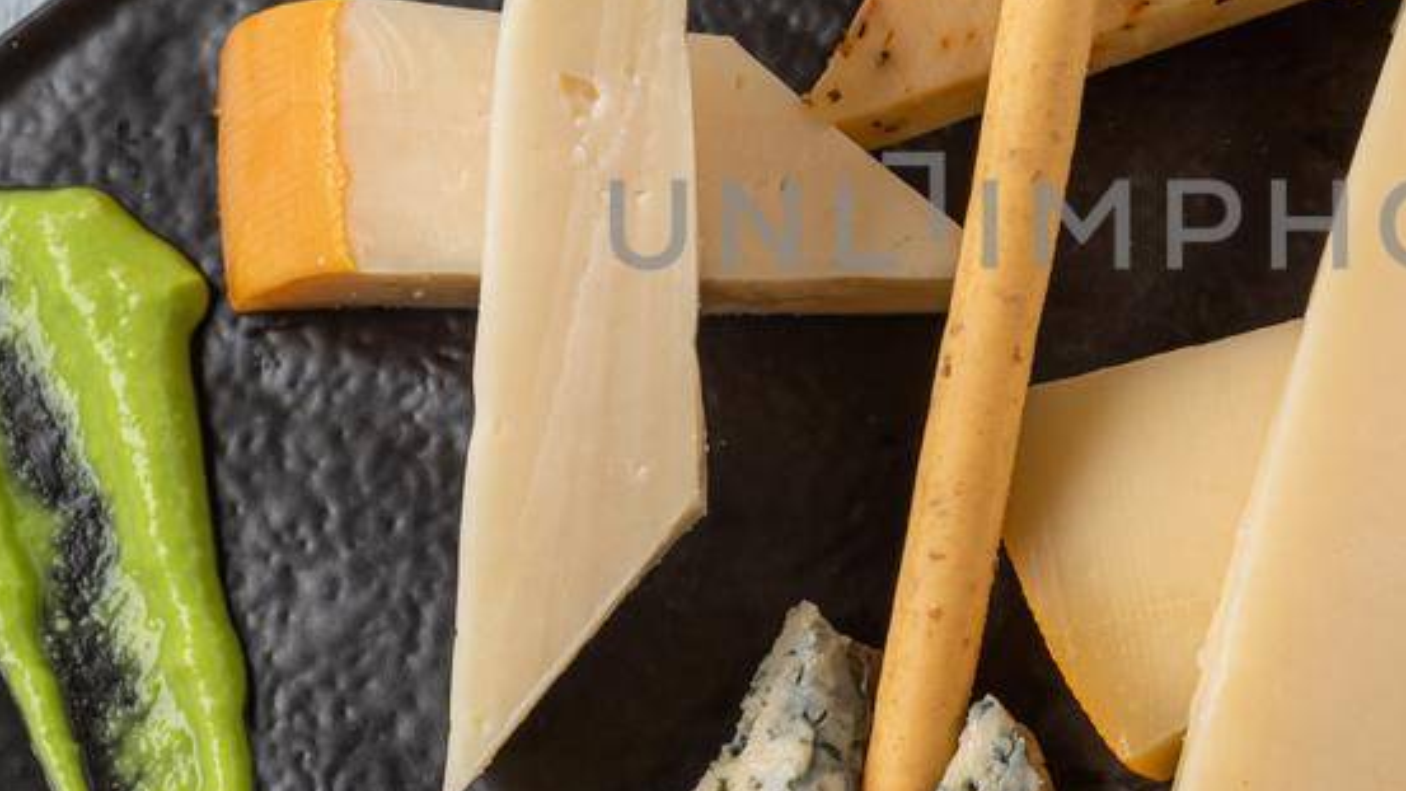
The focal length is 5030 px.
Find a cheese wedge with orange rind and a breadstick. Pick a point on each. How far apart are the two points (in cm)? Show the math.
Cheese wedge with orange rind: at (418, 176), depth ≈ 48.8 cm
Breadstick: at (1048, 26), depth ≈ 48.2 cm
Offset across the image ≈ 6.3 cm
Depth offset = 48.8 − 48.2 = 0.6 cm
Distance = √(offset across the image² + depth offset²) = √(6.3² + 0.6²) = 6.3 cm
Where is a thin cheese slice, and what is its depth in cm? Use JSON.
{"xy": [1381, 611], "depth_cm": 46.9}
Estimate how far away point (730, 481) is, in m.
0.496
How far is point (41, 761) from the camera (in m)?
0.489
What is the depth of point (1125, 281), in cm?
50.5
